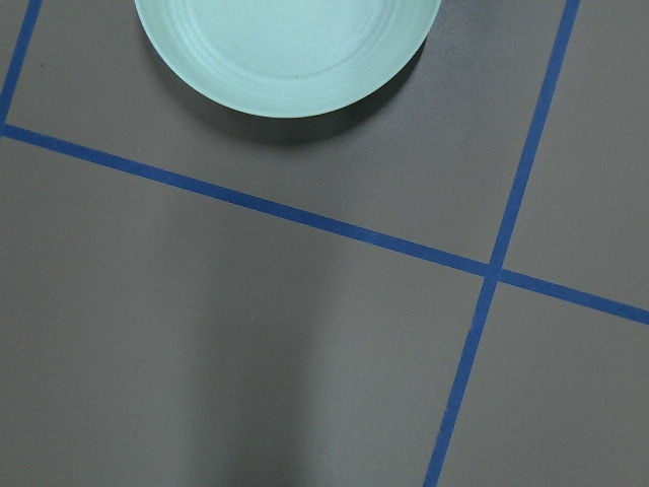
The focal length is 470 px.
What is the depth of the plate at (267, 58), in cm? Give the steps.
Physical span: about 17.6 cm
Edge pixels: (163, 58), (409, 58)
Span in pixels = 409 - 163 = 246 px
Distance = focal length * physical span / span in pixels = 470 * 17.6 / 246 = 33.6 cm
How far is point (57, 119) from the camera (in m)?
0.369
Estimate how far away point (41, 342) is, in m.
0.369
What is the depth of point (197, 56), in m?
0.349
